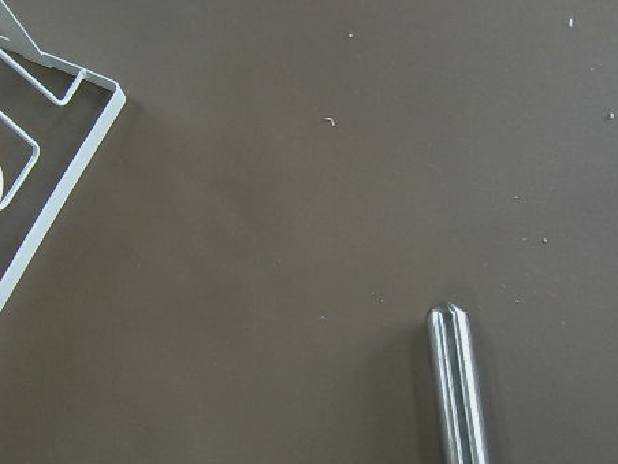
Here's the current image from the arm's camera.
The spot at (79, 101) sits 15.9 inches from the camera.
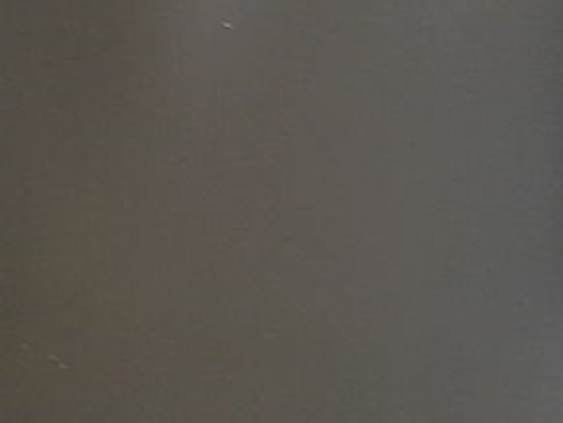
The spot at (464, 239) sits 13.4 inches from the camera.
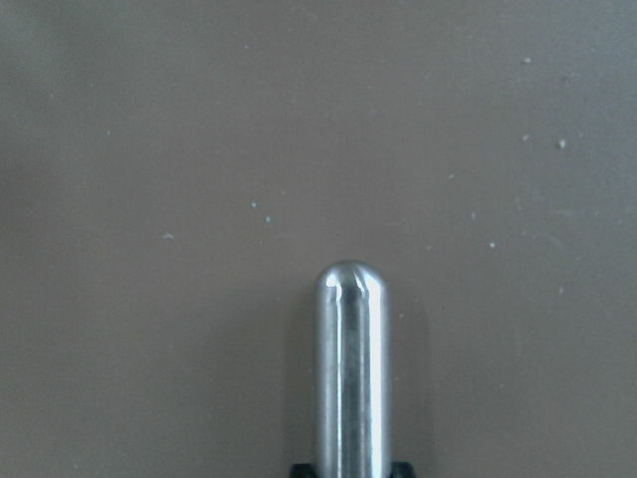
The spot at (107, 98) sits 6.8 inches from the camera.
